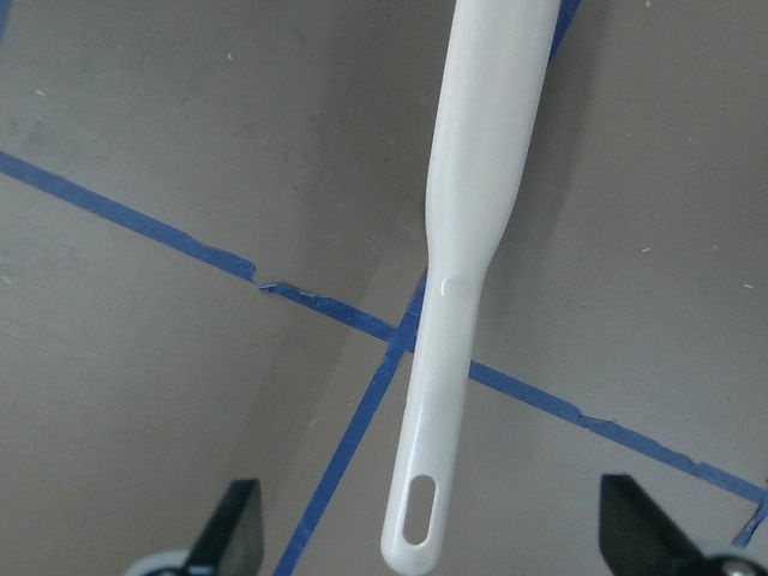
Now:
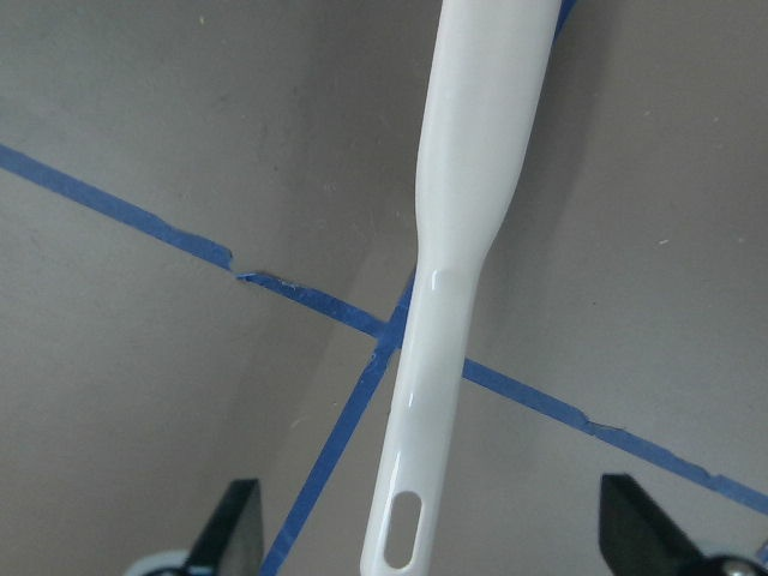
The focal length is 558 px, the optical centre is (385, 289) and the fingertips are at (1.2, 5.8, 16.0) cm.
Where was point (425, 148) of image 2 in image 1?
[435, 163]
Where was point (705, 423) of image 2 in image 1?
[687, 414]
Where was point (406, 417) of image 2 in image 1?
[420, 409]
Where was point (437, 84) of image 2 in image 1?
[446, 103]
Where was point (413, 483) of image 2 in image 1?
[428, 468]
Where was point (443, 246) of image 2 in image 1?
[451, 255]
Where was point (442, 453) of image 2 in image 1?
[449, 444]
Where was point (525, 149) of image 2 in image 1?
[523, 163]
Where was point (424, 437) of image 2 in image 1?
[433, 430]
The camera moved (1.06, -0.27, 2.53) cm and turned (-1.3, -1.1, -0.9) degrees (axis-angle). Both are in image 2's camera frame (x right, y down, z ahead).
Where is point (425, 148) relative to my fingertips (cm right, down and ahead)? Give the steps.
Same point in image 1: (435, 163)
Lens distortion: small
Without the rotation = (435, 163) rotated by (1.3, 1.1, 0.9) degrees = (448, 150)
Shift in x = 448 - 425 = 23 px
Pixels from centre = 448 - 385 = 63 px
Depth = (focal length · move right - pixels from centre · move ahead) / shift = (558 · 1.06 - 63 · 2.53) / 23 = (591.48 - 159.39) / 23 = 432.09 / 23 = 18.8 cm
Right of the camera = (x - centre x) · depth / focal length = (425 - 385) · 18.8 / 558 = 1.3 cm
Down from the camera = (y - centre y) · depth / focal length = (148 - 289) · 18.8 / 558 = -4.8 cm
Offset = (right, down, depth) - fingertips = (1.3, -4.8, 18.8) - (1.2, 5.8, 16.0) = (0.1, -10.6, 2.8) cm
If I closed now, would that point be between the fingertips? no
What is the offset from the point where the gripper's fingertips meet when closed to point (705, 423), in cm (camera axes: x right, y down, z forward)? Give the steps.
Same point in image 1: (687, 414)
Lens distortion: small
Without the rotation = (687, 414) rotated by (1.3, 1.1, 0.9) degrees = (698, 407)
Shift in y = 407 - 423 = -16 px
Pixels from centre = 407 - 289 = 118 px
Depth = (focal length · move down - pixels from centre · move ahead) / shift = (558 · (-0.27) - 118 · 2.53) / (-16) = (-150.66 - 298.54) / (-16) = -449.2 / (-16) = 28.1 cm
Right of the camera = (x - centre x) · depth / focal length = (705 - 385) · 28.1 / 558 = 16.1 cm
Down from the camera = (y - centre y) · depth / focal length = (423 - 289) · 28.1 / 558 = 6.7 cm
Offset = (right, down, depth) - fingertips = (16.1, 6.7, 28.1) - (1.2, 5.8, 16.0) = (14.9, 0.9, 12.1) cm
If I closed now, would that point be between the fingertips? no
